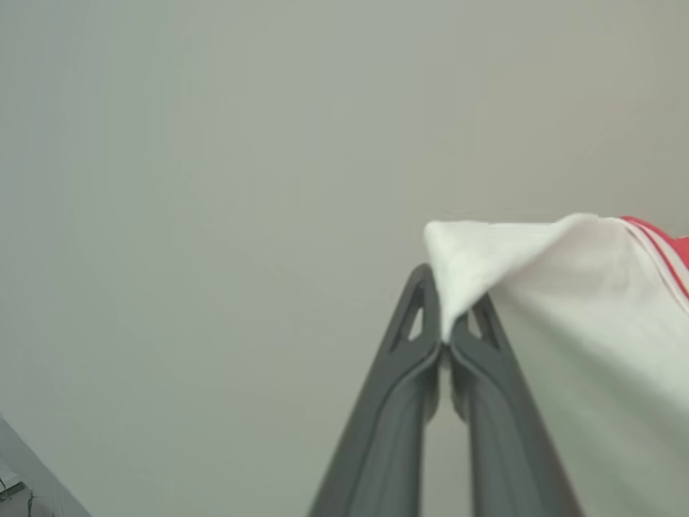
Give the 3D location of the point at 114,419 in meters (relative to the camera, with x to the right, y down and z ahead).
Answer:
(-0.194, 0.137, 0.442)

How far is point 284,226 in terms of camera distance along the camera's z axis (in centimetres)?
39.5

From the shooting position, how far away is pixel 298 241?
0.398 meters

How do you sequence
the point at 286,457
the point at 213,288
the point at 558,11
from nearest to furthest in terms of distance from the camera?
1. the point at 558,11
2. the point at 213,288
3. the point at 286,457

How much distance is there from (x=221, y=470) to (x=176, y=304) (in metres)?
0.165

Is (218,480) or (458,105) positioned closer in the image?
(458,105)

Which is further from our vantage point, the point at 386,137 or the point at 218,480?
the point at 218,480

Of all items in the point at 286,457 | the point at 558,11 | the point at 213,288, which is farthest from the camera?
the point at 286,457

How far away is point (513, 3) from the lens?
34.0 cm

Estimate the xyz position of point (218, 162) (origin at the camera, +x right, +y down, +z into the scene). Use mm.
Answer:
(-94, -74, 383)

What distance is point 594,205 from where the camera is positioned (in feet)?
1.150

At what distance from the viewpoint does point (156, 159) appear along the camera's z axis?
1.259 ft

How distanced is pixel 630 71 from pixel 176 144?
35.4cm

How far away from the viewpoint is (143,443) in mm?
449

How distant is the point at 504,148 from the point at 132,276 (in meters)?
0.315

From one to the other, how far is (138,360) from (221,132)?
20.1 centimetres

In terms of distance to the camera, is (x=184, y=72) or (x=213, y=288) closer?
(x=184, y=72)

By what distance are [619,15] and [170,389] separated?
0.475m

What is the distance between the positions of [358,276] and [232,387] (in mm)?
146

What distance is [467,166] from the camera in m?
0.369

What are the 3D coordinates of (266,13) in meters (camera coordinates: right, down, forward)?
(-0.056, -0.179, 0.355)

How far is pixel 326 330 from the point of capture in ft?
1.362

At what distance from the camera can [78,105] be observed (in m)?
0.378
